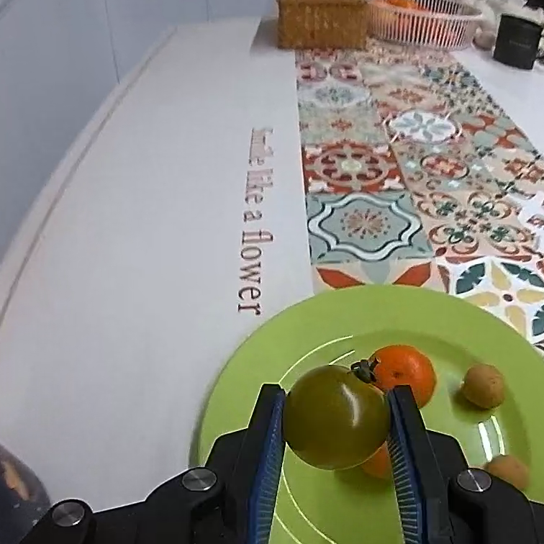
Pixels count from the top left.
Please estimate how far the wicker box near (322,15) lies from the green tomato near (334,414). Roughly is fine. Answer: 73 cm
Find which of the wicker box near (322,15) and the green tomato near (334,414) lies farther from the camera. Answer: The wicker box is the farther one.
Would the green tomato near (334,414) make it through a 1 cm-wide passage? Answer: No.
